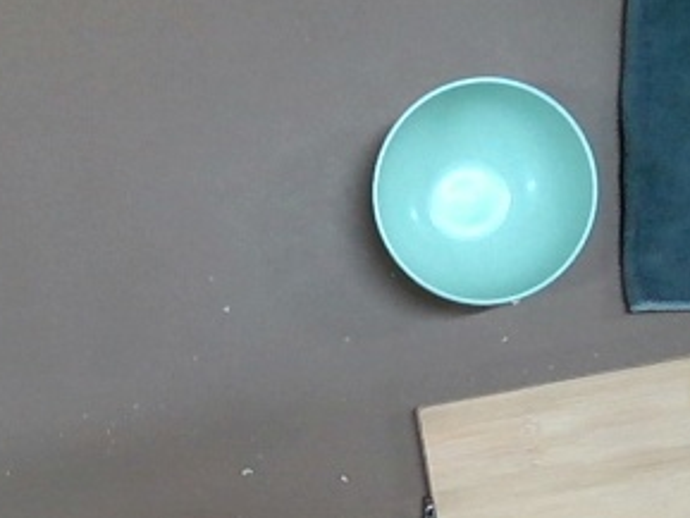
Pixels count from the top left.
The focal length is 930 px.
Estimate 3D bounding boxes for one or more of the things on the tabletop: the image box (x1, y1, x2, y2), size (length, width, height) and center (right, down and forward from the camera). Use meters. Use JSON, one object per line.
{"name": "turquoise bowl", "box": [372, 76, 597, 306], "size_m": [0.133, 0.130, 0.039], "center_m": [0.083, -0.040, 0.590]}

